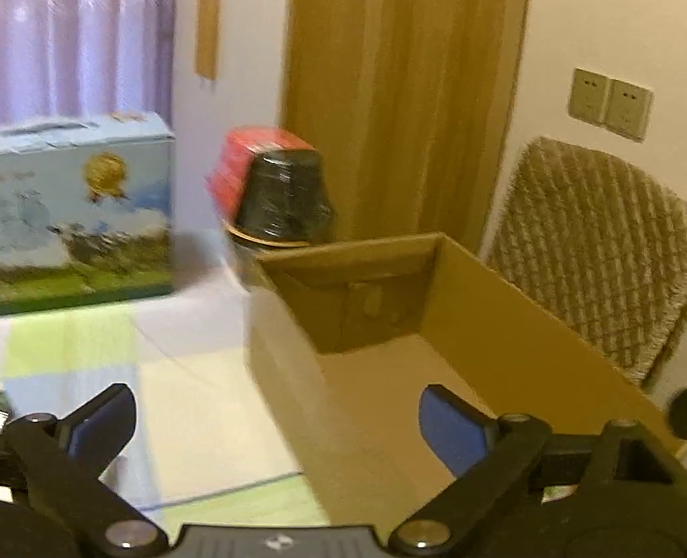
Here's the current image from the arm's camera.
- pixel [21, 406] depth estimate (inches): 15.3
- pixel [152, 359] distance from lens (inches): 19.0
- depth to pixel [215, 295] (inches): 23.8
